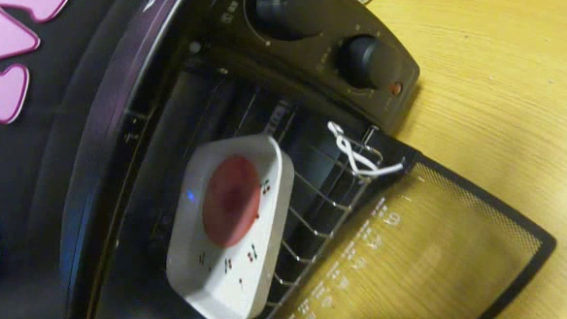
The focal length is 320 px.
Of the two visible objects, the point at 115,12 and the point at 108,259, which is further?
the point at 115,12

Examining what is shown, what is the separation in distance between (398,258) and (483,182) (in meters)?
0.090

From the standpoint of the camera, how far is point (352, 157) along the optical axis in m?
0.196

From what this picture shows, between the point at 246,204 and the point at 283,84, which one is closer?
the point at 283,84

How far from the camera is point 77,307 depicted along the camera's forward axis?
145 mm

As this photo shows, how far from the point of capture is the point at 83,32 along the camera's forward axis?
0.446 metres

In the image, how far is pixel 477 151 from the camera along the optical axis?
0.199 meters

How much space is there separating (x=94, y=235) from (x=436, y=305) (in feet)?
0.723

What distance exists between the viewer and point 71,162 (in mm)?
495

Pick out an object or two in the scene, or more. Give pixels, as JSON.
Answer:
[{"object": "glass door", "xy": [420, 269]}, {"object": "pale wood-grain table", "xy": [556, 143]}, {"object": "wire rack", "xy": [316, 209]}]

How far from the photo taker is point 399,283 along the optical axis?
208mm

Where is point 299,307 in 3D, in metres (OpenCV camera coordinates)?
(0.019, 0.155, 0.264)

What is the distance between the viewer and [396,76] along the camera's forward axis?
19.1 cm

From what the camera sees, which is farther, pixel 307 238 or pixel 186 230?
pixel 186 230

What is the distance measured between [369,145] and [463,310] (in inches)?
5.70

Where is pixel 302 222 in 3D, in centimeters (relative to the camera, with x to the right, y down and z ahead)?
(1.5, 5.4, 23.7)

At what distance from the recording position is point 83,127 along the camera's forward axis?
495 mm

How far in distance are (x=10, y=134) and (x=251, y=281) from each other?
1.758 feet
